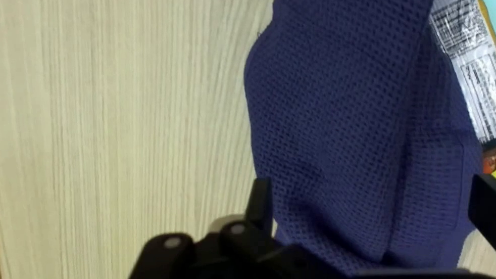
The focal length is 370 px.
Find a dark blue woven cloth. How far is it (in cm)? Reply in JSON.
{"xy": [366, 147], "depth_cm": 21.4}
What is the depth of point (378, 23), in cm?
19.4
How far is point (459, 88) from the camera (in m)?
0.229
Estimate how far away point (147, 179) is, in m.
0.362
